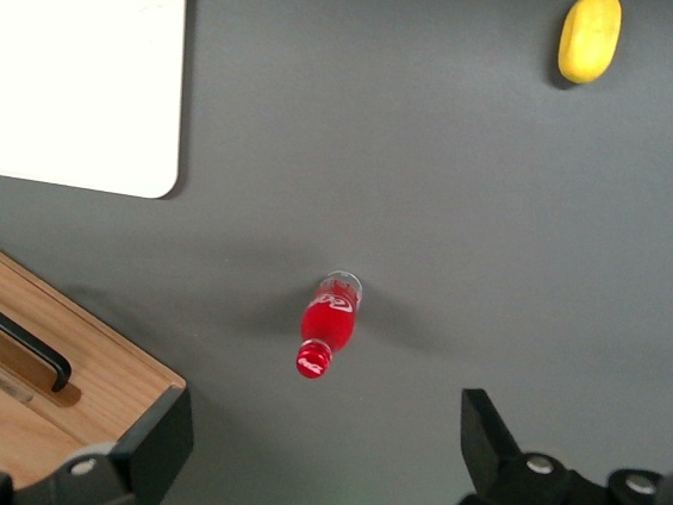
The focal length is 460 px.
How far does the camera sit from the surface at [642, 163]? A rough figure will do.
The depth is 49 centimetres.
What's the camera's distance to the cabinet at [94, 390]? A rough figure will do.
I'd say 53 centimetres.
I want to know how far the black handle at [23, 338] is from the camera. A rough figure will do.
Estimated at 49 centimetres.
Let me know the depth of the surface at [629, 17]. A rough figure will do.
46 centimetres.
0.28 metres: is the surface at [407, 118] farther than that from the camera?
yes
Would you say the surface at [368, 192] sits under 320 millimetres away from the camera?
no
